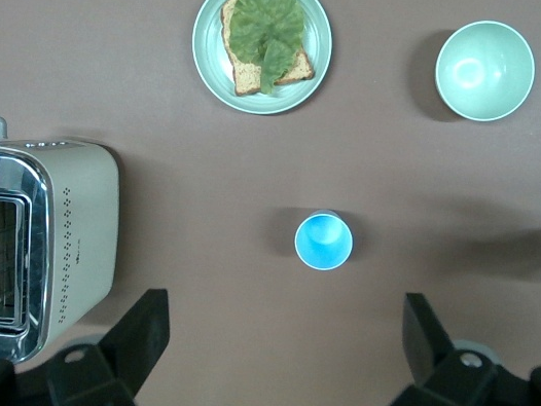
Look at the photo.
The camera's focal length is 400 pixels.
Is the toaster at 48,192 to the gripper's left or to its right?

Left, that's it.

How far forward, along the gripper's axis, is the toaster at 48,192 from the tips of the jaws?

275 mm in the pointing direction.

